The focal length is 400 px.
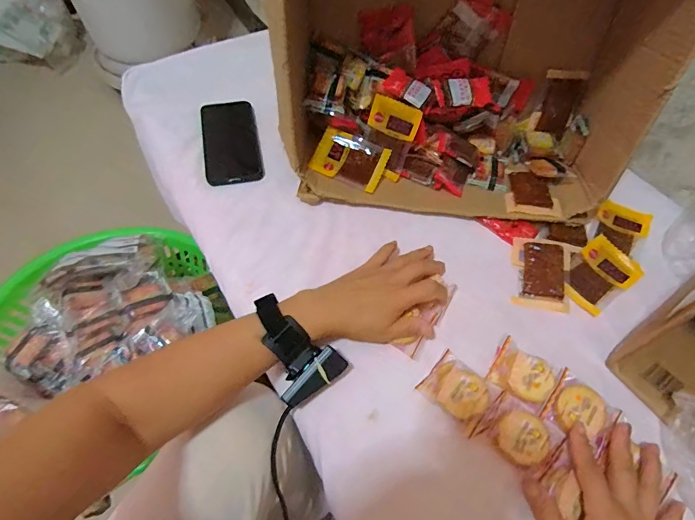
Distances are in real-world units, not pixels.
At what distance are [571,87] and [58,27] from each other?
174.7 centimetres

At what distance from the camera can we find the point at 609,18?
0.50m

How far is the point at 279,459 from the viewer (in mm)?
409

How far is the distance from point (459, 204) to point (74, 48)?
1.73 meters

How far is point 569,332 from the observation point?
1.451ft

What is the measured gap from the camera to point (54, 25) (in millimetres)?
1481

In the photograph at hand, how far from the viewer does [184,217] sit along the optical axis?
0.54 m

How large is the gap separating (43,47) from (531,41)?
173.4 centimetres

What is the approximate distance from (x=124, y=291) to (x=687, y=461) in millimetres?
632

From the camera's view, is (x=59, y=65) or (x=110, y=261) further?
(x=59, y=65)

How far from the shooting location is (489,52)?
53.4 centimetres

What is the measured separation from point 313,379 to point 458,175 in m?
0.34

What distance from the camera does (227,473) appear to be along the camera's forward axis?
1.231 ft

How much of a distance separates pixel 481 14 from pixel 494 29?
0.98 inches

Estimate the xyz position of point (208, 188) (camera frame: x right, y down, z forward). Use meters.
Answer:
(-0.184, -0.095, 0.539)

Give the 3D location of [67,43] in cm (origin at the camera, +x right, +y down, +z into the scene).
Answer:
(-103.4, -79.9, 154.0)

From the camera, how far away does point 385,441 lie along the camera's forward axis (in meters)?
0.38

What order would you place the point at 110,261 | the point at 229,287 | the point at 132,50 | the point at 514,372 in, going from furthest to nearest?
the point at 132,50, the point at 110,261, the point at 229,287, the point at 514,372

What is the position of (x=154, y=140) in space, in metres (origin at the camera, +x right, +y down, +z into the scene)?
(-0.293, -0.182, 0.622)

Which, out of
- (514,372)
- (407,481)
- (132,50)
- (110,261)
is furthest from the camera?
(132,50)

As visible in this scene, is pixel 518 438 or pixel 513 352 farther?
pixel 513 352

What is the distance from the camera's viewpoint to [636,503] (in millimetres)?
326
